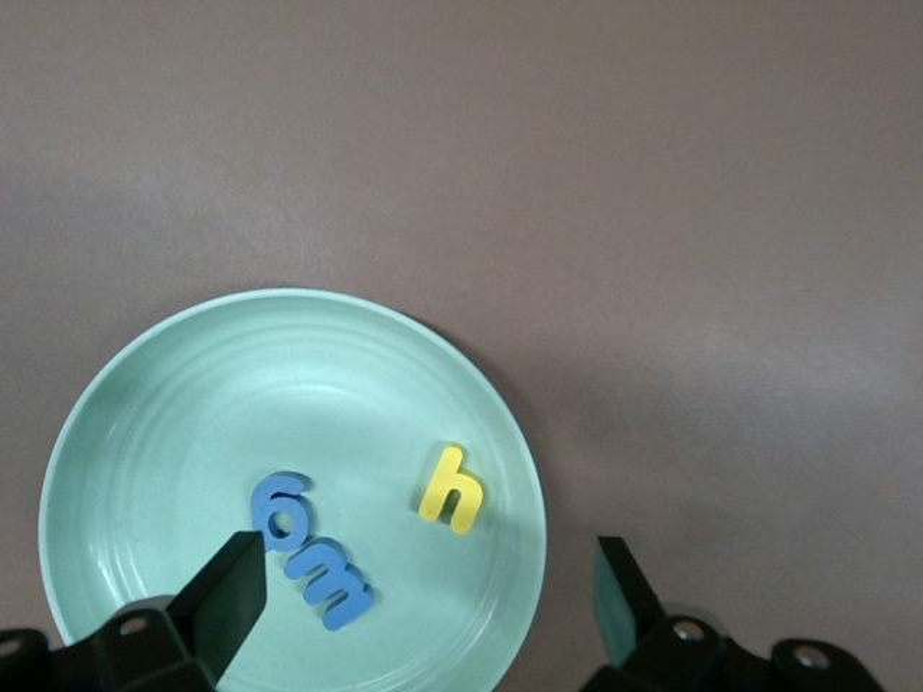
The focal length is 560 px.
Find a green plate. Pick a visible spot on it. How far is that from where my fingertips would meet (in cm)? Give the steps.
Where the fingertips would meet: at (430, 563), depth ≈ 16.4 cm
Green plate: at (189, 418), depth ≈ 23.6 cm
Forward = object depth − fingertip depth = 23.6 − 16.4 = 7.2 cm
Right of the fingertips ≈ -10.7 cm
Down from the fingertips ≈ -3.4 cm
Straight-line distance = √(forward² + right² + down²) = √(7.2² + (-10.7)² + (-3.4)²) = 13.3 cm
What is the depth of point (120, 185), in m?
0.237
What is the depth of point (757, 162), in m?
0.243
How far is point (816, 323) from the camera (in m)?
0.248
